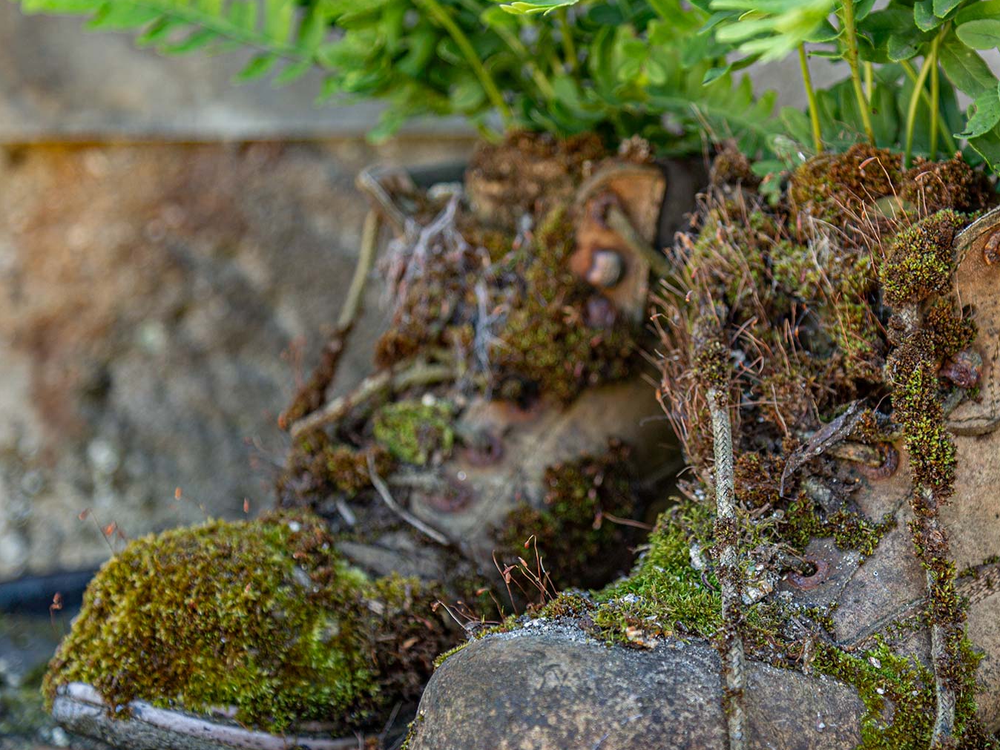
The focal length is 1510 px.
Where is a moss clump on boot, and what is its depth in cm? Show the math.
Pixel: (242, 626)
Edge pixels: (73, 626), (441, 626)
Size in pixels = 441 - 73 = 368 px
Real size ≈ 12.0 cm
Distance from the camera = focal length · real size / size in pixels = 1510 · 12.0 / 368 = 49.2 cm
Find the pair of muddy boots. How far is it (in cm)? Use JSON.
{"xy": [791, 533], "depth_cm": 46.6}
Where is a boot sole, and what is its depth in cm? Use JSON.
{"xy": [200, 739], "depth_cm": 47.3}
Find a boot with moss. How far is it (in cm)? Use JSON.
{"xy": [405, 476], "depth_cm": 57.2}
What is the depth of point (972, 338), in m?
0.47
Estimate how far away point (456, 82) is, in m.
0.63
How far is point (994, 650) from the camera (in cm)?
45.3
